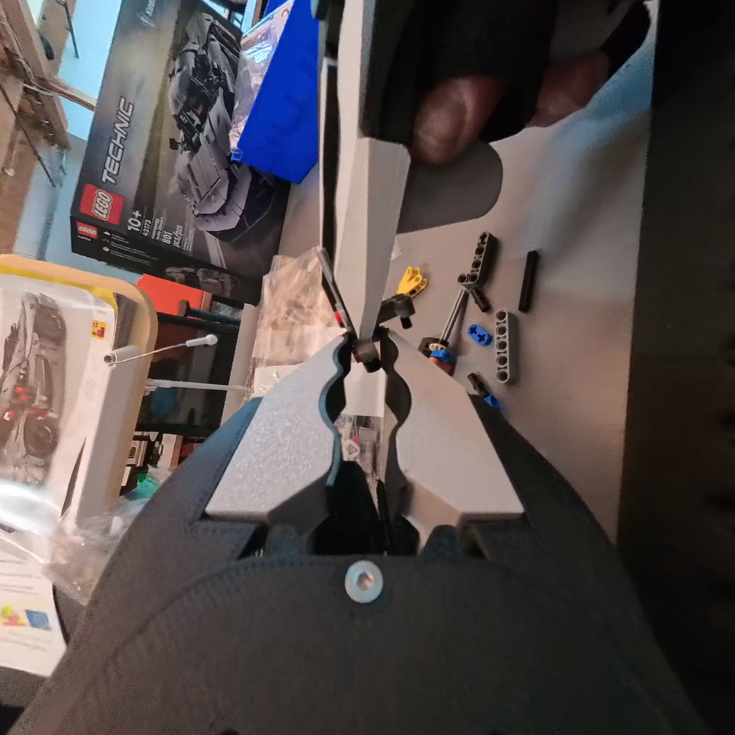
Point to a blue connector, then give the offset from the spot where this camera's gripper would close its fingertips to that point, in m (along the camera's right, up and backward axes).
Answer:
(480, 334), offset (0.063, 0.003, -0.021)

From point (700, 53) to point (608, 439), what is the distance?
136 mm

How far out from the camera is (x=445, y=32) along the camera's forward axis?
0.08m

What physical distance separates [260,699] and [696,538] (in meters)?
0.11

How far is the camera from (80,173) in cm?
39.1

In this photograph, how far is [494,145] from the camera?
19.5 cm

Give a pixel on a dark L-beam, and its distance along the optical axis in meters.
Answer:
[479,260], 0.178 meters

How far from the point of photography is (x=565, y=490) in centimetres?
6.7

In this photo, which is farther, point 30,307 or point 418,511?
point 30,307

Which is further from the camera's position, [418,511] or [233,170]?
[233,170]

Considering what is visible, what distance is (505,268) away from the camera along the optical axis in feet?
0.56

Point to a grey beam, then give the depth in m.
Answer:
(506,346), 0.161 m

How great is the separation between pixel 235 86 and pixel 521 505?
2.145ft

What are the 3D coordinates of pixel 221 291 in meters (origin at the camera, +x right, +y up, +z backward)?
(-0.255, 0.132, -0.539)

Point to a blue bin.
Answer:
(278,99)

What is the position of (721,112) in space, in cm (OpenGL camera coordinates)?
(11.1, 8.0, -9.6)

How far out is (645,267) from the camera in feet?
0.36

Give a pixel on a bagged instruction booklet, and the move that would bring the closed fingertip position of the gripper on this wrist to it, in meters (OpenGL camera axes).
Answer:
[40,378], offset (-0.327, -0.026, -0.156)

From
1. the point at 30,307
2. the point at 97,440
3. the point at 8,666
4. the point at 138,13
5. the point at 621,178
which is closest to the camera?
the point at 621,178

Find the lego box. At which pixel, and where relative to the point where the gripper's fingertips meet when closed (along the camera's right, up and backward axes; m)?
[159, 159], offset (-0.296, 0.280, -0.286)

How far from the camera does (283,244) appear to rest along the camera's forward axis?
20.73 inches

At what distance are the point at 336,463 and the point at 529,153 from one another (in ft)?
0.66

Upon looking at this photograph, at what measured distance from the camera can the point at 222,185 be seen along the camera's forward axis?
0.49 meters
